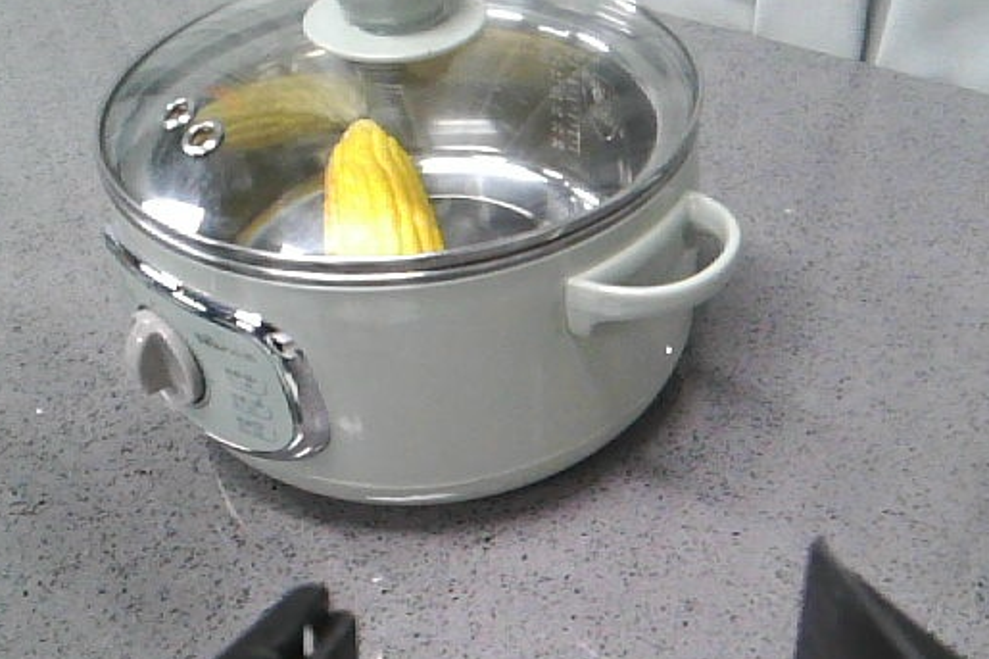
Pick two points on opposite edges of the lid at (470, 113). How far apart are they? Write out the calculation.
Real size ≈ 23.2 cm
Edges: (99, 123), (697, 108)
Apparent size = sqrt((697 - 99)^2 + (123 - 108)^2) = 598 px
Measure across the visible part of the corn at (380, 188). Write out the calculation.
Real size ≈ 4.3 cm
Edges: (325, 188), (423, 188)
Apparent size = 423 - 325 = 98 px
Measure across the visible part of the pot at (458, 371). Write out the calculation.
Real size ≈ 21.5 cm
Edges: (119, 272), (695, 176)
Apparent size = sqrt((695 - 119)^2 + (272 - 176)^2) = 584 px
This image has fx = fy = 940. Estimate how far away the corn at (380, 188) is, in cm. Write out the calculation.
Distance from the camera = focal length * real size / apparent size = 940 * 4.3 / 98 = 41.2 cm
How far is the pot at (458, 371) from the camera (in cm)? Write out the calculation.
Distance from the camera = focal length * real size / apparent size = 940 * 21.5 / 584 = 34.6 cm
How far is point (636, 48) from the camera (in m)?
0.416
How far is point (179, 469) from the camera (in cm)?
42.7
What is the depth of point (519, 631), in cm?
36.4
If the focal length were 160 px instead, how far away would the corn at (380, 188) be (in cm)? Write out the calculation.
Distance from the camera = focal length * real size / apparent size = 160 * 4.3 / 98 = 7.0 cm
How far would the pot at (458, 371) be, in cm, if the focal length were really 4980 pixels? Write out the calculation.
Distance from the camera = focal length * real size / apparent size = 4980 * 21.5 / 584 = 183.3 cm
